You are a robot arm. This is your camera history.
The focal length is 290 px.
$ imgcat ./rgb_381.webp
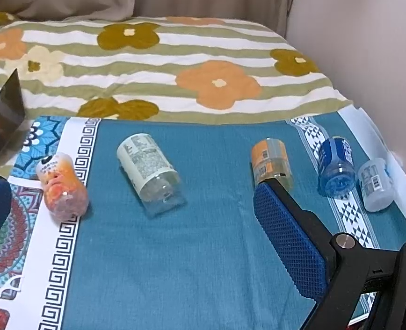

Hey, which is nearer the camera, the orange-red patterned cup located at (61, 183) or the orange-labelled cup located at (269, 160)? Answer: the orange-red patterned cup
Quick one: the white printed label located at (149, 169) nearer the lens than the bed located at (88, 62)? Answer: yes
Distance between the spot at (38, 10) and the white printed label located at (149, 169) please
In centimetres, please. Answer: 140.2 cm
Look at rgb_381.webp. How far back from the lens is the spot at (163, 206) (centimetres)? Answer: 41.5 cm
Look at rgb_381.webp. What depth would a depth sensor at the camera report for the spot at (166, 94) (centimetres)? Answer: 89.5 cm
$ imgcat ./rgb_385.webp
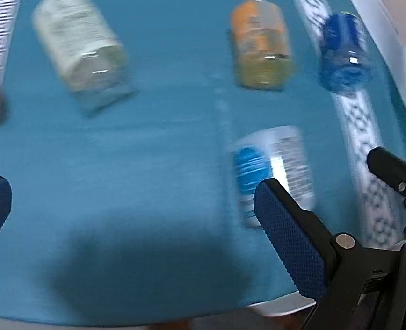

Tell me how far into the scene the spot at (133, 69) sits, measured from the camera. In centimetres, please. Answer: 27.8 cm
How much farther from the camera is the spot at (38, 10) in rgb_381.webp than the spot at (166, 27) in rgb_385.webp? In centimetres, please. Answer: 89.5 cm
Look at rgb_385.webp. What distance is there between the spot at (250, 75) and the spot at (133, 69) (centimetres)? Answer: 12.2 cm
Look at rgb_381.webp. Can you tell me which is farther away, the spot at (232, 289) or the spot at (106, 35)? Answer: the spot at (106, 35)
